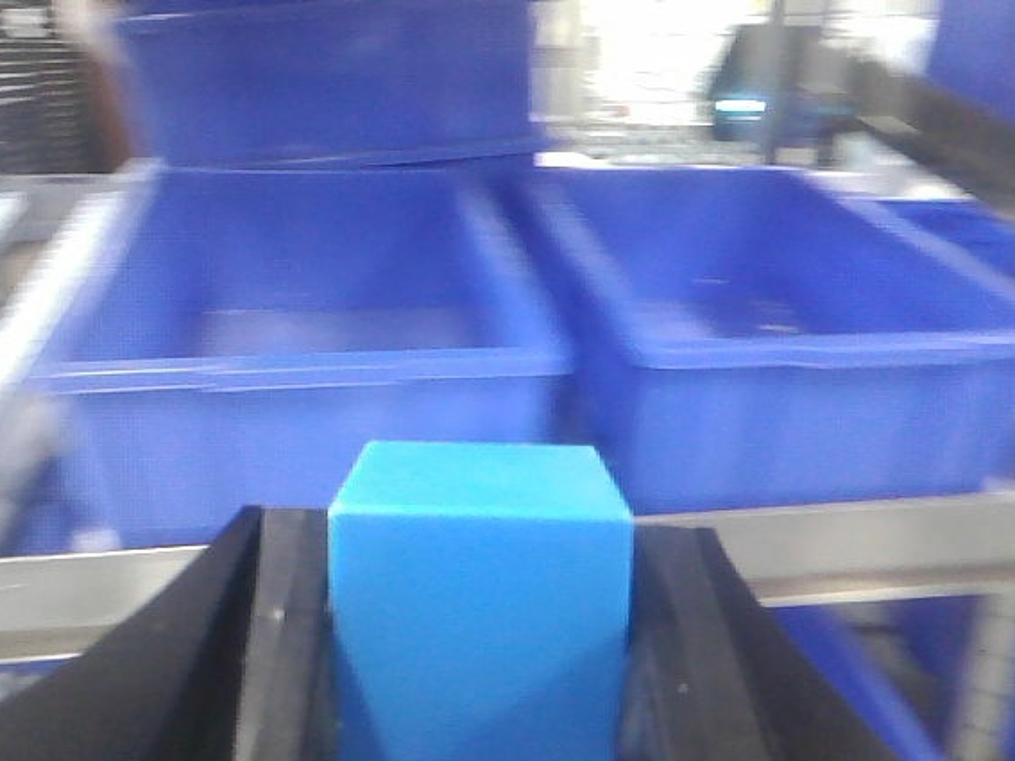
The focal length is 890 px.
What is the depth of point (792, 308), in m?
1.021
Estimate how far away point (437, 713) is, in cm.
10.7
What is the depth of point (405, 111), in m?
0.973
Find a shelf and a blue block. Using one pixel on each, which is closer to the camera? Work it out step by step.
Shelf: pixel (869, 538), depth ≈ 71.5 cm
Blue block: pixel (477, 591), depth ≈ 10.2 cm
Comparison: 10.2 < 71.5
Answer: blue block
